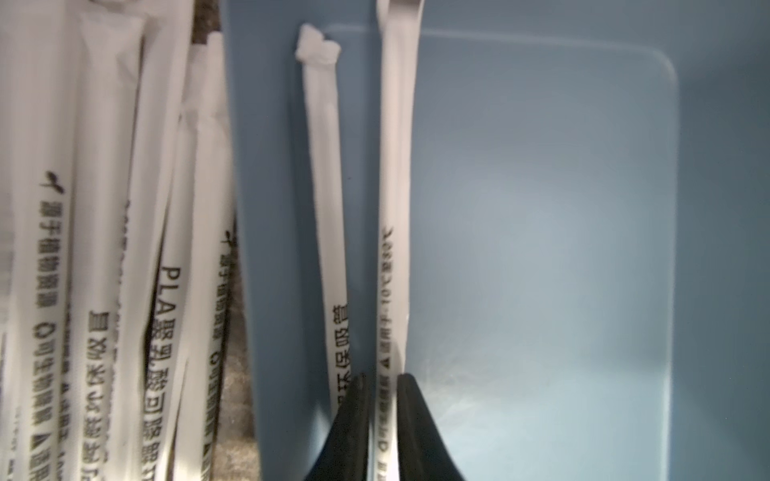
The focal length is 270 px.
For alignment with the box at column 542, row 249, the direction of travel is right.
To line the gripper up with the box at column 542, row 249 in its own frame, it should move 62 millimeters to the right and 37 millimeters up.
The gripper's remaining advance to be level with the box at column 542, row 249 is 26 millimeters.
